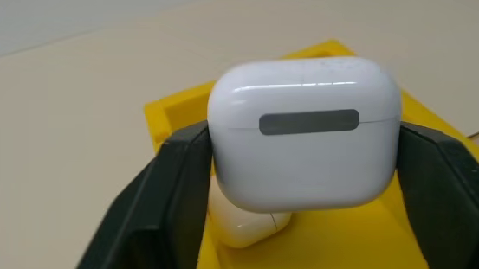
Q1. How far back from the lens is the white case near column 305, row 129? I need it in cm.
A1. 8.8

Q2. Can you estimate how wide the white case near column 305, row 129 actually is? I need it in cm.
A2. 4.9

